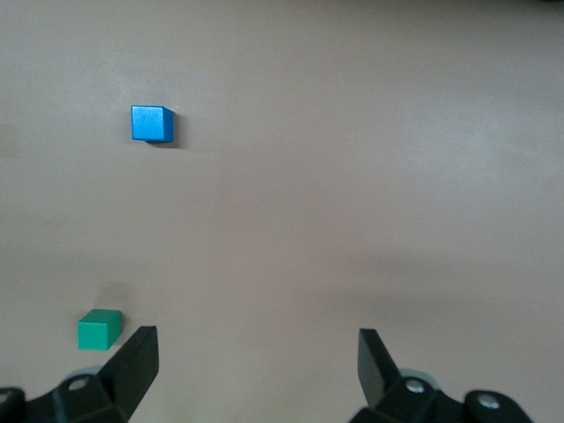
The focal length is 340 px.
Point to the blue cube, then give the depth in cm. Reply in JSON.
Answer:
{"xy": [152, 123], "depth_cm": 50.6}

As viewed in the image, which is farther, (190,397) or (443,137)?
(190,397)

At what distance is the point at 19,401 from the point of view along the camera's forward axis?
11.7 centimetres

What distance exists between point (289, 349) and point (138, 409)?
305 millimetres

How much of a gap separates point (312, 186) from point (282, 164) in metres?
0.063

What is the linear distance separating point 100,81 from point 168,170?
175mm

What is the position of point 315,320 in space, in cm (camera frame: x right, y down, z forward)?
(5.6, 19.5, 61.7)

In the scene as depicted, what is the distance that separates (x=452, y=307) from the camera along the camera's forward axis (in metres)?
0.624

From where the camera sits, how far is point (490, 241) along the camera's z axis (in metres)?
0.607

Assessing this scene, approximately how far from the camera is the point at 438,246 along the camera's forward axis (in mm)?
605

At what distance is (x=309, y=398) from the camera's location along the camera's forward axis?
2.106 ft

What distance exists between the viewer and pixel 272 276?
0.601 metres

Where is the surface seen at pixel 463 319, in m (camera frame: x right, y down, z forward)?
(0.334, 0.198, 0.629)

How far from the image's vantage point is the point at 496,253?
611mm

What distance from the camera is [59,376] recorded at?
61.4 cm

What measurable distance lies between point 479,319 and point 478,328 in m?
0.017

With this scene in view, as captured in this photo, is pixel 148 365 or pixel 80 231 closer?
pixel 148 365
